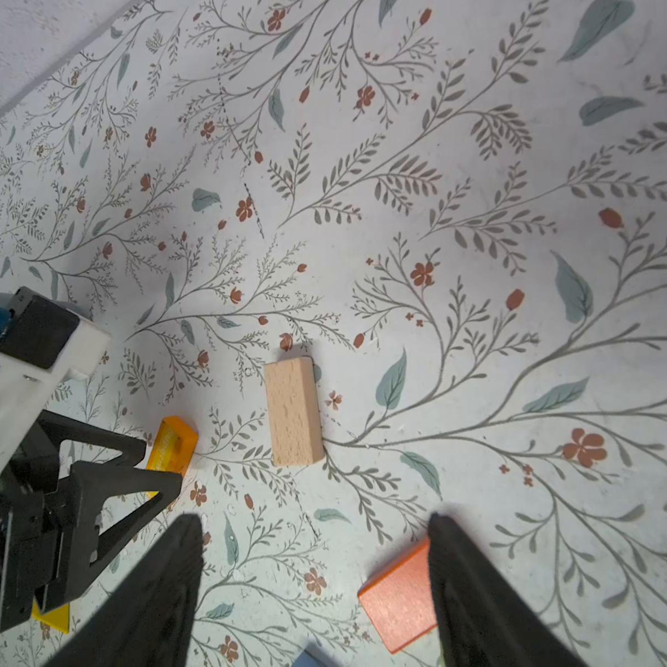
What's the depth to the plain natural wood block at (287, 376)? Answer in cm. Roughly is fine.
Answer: 23 cm
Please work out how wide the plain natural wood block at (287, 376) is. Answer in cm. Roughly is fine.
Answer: 3 cm
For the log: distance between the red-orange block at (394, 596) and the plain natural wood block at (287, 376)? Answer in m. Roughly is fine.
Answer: 0.12 m
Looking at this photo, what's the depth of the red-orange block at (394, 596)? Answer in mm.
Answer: 189 mm
